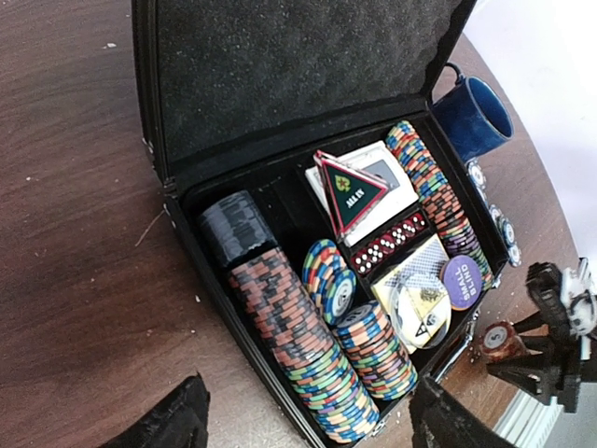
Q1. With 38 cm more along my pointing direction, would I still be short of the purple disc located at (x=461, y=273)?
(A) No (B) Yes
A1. A

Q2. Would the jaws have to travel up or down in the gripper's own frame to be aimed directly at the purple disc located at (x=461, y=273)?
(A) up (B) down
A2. B

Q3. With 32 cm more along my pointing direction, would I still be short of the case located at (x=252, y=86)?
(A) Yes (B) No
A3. B

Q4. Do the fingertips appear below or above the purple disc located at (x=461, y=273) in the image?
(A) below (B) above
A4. A

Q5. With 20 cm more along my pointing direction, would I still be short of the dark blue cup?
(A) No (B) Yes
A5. B

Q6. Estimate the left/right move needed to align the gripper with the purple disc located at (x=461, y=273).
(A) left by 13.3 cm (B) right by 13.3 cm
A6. B

